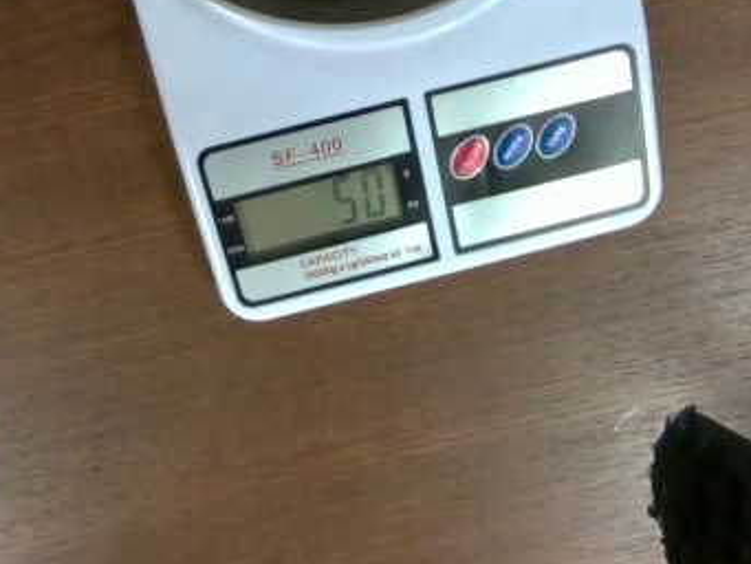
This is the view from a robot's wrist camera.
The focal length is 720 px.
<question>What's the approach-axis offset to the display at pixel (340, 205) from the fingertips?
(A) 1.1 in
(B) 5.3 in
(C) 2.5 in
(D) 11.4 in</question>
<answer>B</answer>
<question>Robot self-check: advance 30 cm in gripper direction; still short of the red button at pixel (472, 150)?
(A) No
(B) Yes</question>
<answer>A</answer>
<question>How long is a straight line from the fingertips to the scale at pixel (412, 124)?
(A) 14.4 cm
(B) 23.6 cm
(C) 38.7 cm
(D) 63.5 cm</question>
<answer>A</answer>
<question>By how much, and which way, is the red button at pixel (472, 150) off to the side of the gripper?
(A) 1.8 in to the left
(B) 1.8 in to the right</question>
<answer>B</answer>
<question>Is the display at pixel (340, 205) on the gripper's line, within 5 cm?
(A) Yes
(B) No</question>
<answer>A</answer>
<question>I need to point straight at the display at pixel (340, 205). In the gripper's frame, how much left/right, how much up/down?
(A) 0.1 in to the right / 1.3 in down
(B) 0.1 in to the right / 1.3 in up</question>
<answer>A</answer>
